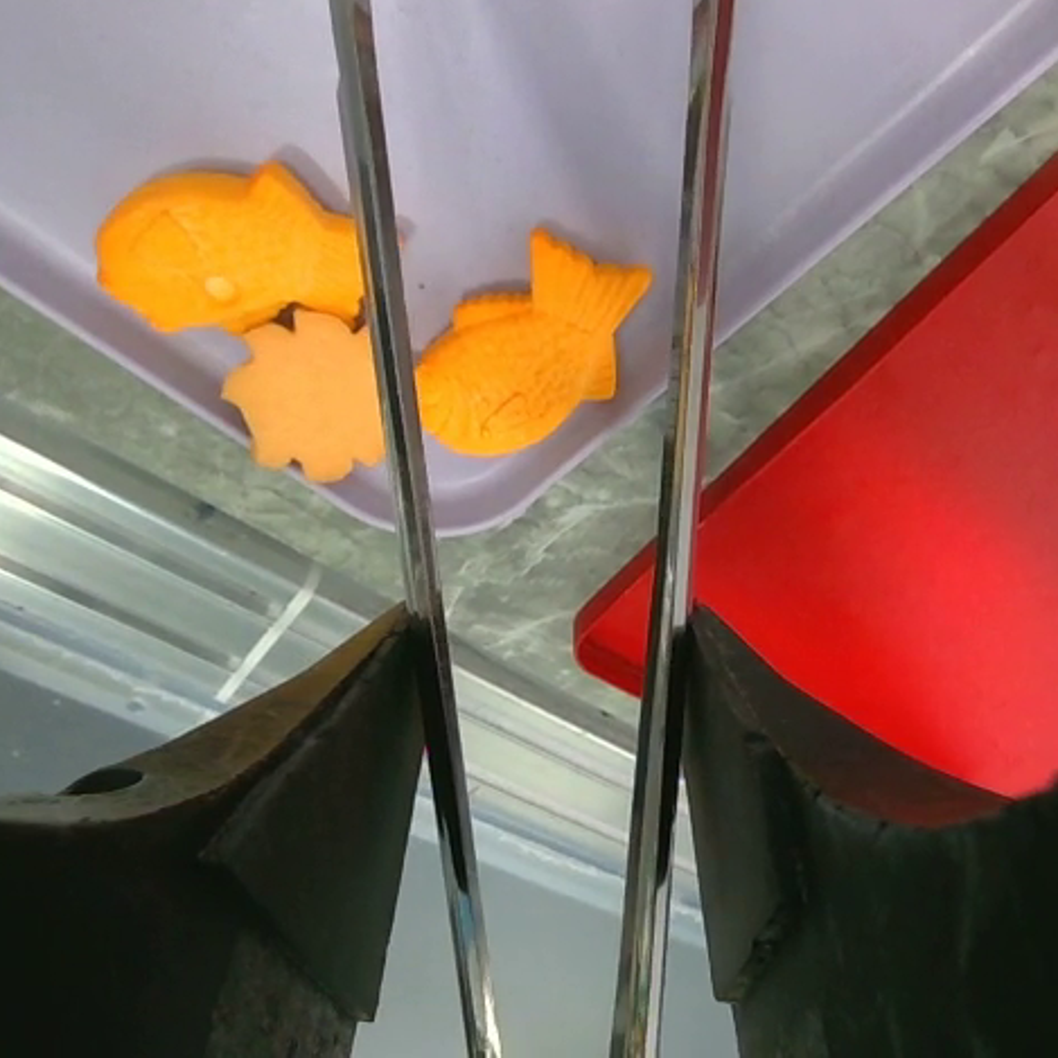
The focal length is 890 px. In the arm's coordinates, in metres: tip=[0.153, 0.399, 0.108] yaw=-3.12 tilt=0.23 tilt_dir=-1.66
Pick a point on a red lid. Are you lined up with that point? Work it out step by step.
Red lid: at (1004, 540)
Spot straight below the gripper: (555, 403)
Gap right in the picture: about 0.132 m
Gap up in the picture: about -0.061 m
Picture right, in the arm's axes = (cos(yaw), sin(yaw)) = (cos(-3.12), sin(-3.12)) = (-1.000, -0.022)
Picture up, in the arm's axes = (-sin(yaw), cos(yaw)) = (0.022, -1.000)
Move = gap right * picture right + gap up * picture up = 0.132 * (-1.000, -0.022) + (-0.061) * (0.022, -1.000) = (-0.133, 0.058) m
Target = tip + move = (0.153, 0.399) + (-0.133, 0.058) = (0.020, 0.457) m
Length of the move = sqrt((-0.133)^2 + 0.058^2) = 0.145 m
Lined up (within 0.02 m)? 0.145 >= 0.02, so no
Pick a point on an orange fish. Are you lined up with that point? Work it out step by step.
Orange fish: at (201, 247)
Spot straight below the gripper: (555, 403)
Gap right in the picture: about -0.072 m
Gap up in the picture: about 0.040 m
Picture right, in the arm's axes = (cos(yaw), sin(yaw)) = (cos(-3.12), sin(-3.12)) = (-1.000, -0.022)
Picture up, in the arm's axes = (-sin(yaw), cos(yaw)) = (0.022, -1.000)
Move = gap right * picture right + gap up * picture up = -0.072 * (-1.000, -0.022) + 0.040 * (0.022, -1.000) = (0.073, -0.038) m
Target = tip + move = (0.153, 0.399) + (0.073, -0.038) = (0.226, 0.361) m
Length of the move = sqrt(0.073^2 + (-0.038)^2) = 0.082 m
Lined up (within 0.02 m)? 0.082 >= 0.02, so no
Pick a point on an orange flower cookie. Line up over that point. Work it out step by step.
Orange flower cookie: at (303, 393)
Spot straight below the gripper: (555, 403)
Gap right in the picture: about -0.059 m
Gap up in the picture: about 0.003 m
Picture right, in the arm's axes = (cos(yaw), sin(yaw)) = (cos(-3.12), sin(-3.12)) = (-1.000, -0.022)
Picture up, in the arm's axes = (-sin(yaw), cos(yaw)) = (0.022, -1.000)
Move = gap right * picture right + gap up * picture up = -0.059 * (-1.000, -0.022) + 0.003 * (0.022, -1.000) = (0.059, -0.002) m
Target = tip + move = (0.153, 0.399) + (0.059, -0.002) = (0.212, 0.397) m
Length of the move = sqrt(0.059^2 + (-0.002)^2) = 0.059 m
Lined up before moving (within 0.02 m)? 0.059 >= 0.02, so no
